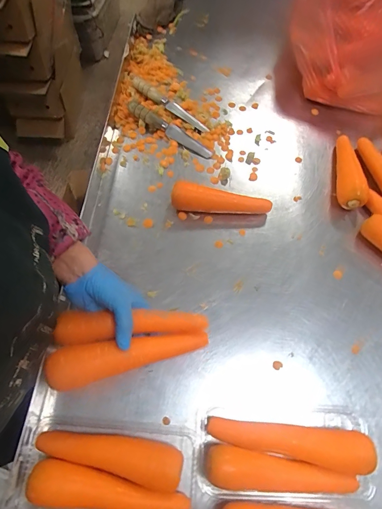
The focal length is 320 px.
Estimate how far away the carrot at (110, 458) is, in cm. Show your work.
Edge pixels: (40, 434), (180, 480)
Actual size across the view ≈ 19.2 cm
Size in the image = √((180 − 40)² + (480 − 434)²) = 147 px
Depth = focal length × actual size ÷ size in the image = 320 × 19.2 ÷ 147 = 41.8 cm
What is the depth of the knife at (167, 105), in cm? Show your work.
Edge pixels: (132, 79), (205, 132)
Actual size across the view ≈ 19.5 cm
Size in the image = √((205 − 132)² + (132 − 79)²) = 90 px
Depth = focal length × actual size ÷ size in the image = 320 × 19.5 ÷ 90 = 69.3 cm
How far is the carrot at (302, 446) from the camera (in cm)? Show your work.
Edge pixels: (208, 434), (377, 454)
Actual size across the view ≈ 22.7 cm
Size in the image = √((377 − 208)² + (454 − 434)²) = 170 px
Depth = focal length × actual size ÷ size in the image = 320 × 22.7 ÷ 170 = 42.7 cm
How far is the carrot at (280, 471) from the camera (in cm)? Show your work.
Edge pixels: (205, 454), (356, 491)
Actual size across the view ≈ 20.0 cm
Size in the image = √((356 − 205)² + (491 − 454)²) = 155 px
Depth = focal length × actual size ÷ size in the image = 320 × 20.0 ÷ 155 = 41.3 cm
